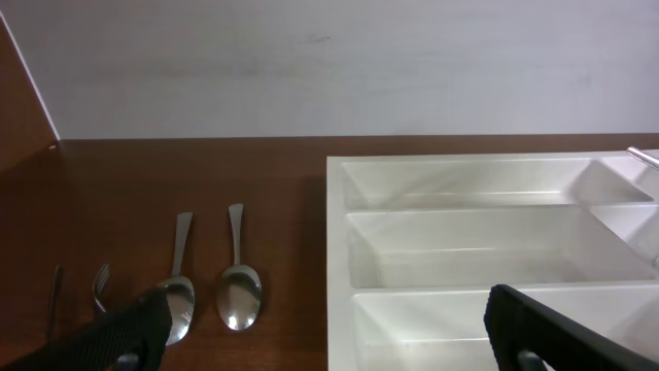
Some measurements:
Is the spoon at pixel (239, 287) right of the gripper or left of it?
Left, as far as I can tell.
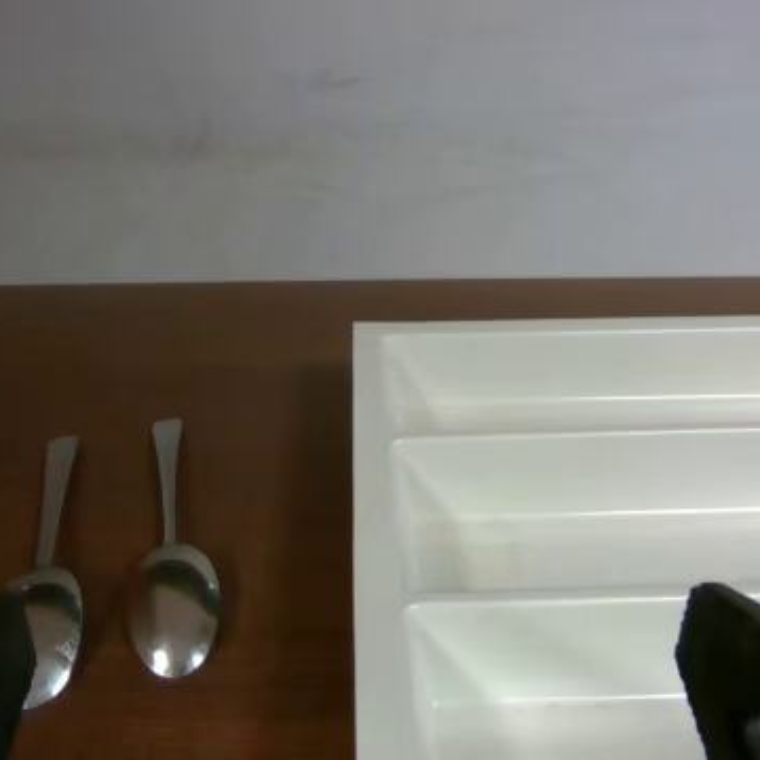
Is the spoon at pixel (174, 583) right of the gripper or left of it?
Left, as far as I can tell.
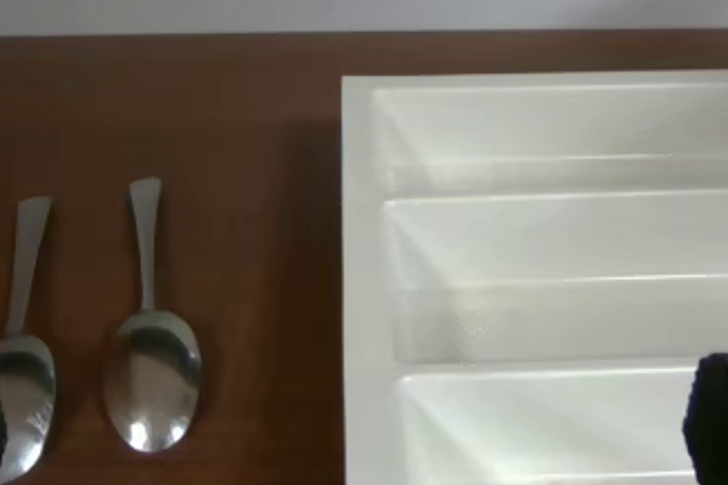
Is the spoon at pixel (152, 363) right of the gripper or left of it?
Left, as far as I can tell.
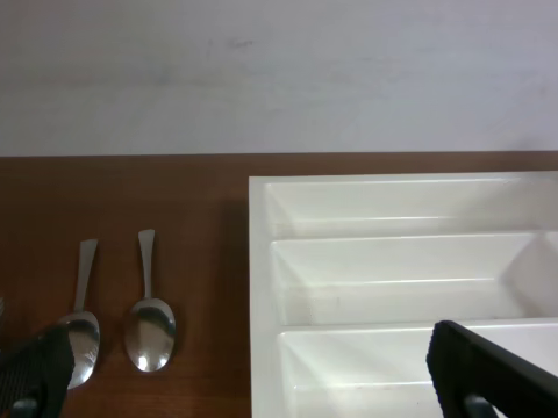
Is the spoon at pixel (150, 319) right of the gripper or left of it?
Left, as far as I can tell.
